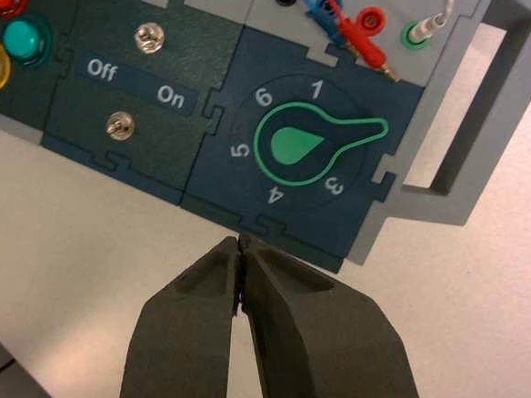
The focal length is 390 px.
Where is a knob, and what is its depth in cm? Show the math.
Pixel: (298, 146)
Edges: (294, 102), (335, 163)
Apparent size = sqrt((335 - 294)**2 + (163 - 102)**2) = 73 px
Real size ~ 3.7 cm
Distance from the camera = focal length * real size / apparent size = 390 * 3.7 / 73 = 19.8 cm
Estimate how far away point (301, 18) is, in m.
0.199
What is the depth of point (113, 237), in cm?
33.5
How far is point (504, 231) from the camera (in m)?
0.269
